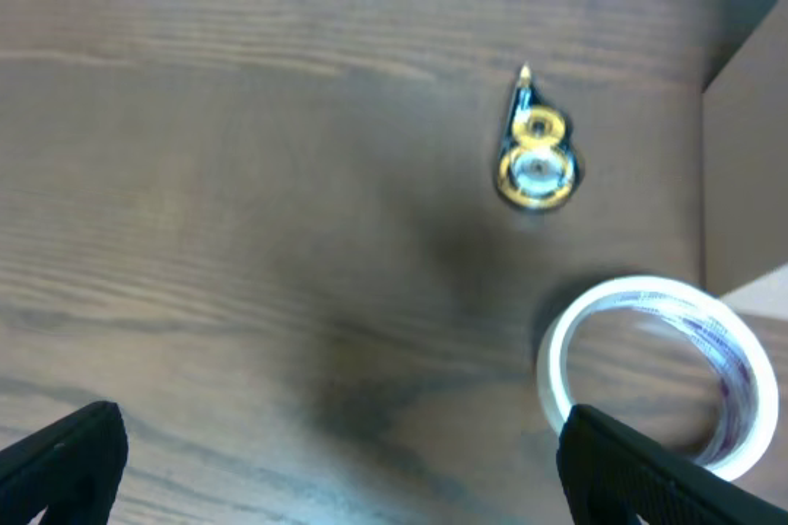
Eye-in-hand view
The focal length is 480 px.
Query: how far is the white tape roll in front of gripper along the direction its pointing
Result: Approximately 12.1 centimetres.
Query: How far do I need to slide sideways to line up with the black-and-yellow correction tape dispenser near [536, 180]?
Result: 10.9 centimetres to the right.
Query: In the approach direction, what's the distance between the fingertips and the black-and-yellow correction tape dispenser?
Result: Approximately 18.4 centimetres.
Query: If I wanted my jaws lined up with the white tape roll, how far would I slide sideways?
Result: 15.0 centimetres to the right.
